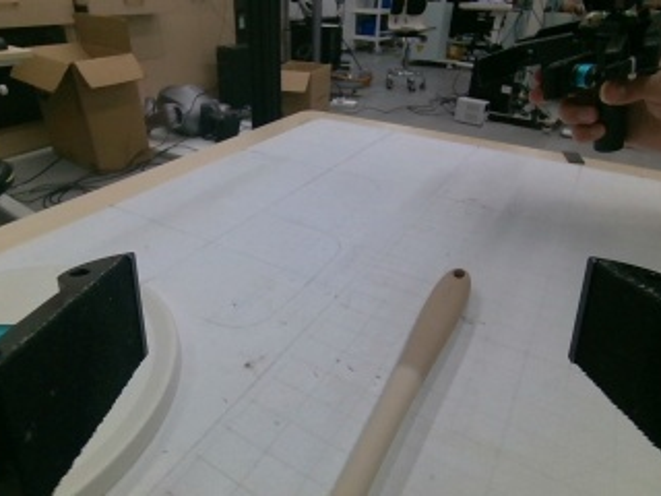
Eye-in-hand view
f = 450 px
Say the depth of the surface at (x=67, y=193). It's 1950 millimeters away.
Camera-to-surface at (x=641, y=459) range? The surface at (x=641, y=459) sits about 216 millimeters away.
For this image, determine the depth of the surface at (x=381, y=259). Roughly 363 millimeters.
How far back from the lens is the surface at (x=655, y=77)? About 337 millimeters from the camera.
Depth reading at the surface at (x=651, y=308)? About 75 millimeters.
